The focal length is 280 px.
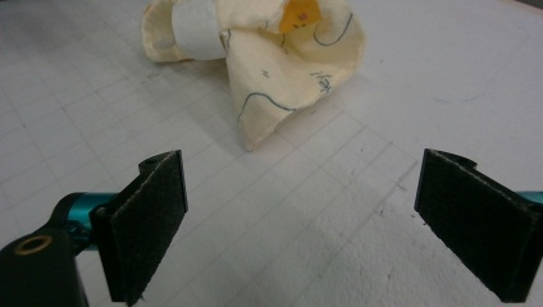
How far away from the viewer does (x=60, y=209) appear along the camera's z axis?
0.07 m

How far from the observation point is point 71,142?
176 millimetres

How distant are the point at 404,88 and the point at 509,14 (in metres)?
0.18

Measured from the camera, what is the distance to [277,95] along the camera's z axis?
16.2 cm

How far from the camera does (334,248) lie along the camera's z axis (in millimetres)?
140

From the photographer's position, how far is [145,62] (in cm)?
22.7

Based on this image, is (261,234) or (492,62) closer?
(261,234)

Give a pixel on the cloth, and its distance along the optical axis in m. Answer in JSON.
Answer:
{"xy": [269, 77], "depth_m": 0.167}

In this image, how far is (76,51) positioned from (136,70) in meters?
0.06

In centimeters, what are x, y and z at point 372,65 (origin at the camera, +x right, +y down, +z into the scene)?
(8.3, -7.2, 22.8)

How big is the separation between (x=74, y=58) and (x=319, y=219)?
9.19 inches

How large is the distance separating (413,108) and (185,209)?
6.88 inches

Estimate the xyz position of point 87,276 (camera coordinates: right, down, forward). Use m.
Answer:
(-0.086, 0.058, 0.129)

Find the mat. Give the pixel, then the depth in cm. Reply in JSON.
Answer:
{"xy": [359, 192], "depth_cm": 15.9}

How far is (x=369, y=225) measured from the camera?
0.15 m

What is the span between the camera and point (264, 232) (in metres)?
0.14

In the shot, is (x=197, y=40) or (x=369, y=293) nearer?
(x=369, y=293)

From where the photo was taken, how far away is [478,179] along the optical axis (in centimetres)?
7.1

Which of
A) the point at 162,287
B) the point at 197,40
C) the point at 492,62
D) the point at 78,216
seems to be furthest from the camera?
the point at 492,62
